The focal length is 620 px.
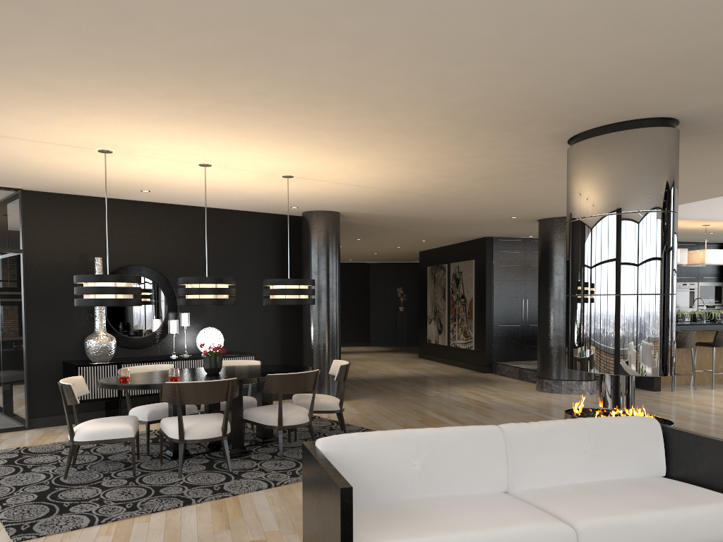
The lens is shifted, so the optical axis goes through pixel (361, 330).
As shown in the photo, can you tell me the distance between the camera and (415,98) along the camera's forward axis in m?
3.97

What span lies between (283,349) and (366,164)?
4.02 metres

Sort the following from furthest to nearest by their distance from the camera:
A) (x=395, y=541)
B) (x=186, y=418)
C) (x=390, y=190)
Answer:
1. (x=390, y=190)
2. (x=186, y=418)
3. (x=395, y=541)

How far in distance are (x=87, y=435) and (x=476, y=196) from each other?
202 inches

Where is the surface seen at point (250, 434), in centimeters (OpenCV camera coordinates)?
(-120, 112, 674)

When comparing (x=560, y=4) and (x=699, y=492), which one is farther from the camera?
(x=699, y=492)

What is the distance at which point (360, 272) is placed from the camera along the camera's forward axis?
20.2m

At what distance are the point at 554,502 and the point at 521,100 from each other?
8.35 ft

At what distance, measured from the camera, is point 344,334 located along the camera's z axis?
20.2 metres

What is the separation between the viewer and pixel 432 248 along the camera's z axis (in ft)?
49.6

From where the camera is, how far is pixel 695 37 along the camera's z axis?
121 inches

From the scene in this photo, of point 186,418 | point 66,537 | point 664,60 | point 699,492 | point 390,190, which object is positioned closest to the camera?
point 699,492

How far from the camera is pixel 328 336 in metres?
8.88

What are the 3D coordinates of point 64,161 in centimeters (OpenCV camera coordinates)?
(-271, -154, 570)

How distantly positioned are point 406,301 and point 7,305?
14419mm

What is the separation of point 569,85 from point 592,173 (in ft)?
3.66

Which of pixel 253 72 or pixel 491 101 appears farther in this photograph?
pixel 491 101

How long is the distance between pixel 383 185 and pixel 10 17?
452 cm

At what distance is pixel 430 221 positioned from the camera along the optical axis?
33.1 feet

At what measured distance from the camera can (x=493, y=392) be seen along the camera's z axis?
986 cm

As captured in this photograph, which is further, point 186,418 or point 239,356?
point 239,356

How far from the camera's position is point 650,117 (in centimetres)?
441

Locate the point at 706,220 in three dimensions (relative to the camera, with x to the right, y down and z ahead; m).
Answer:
(5.59, -1.79, 10.10)
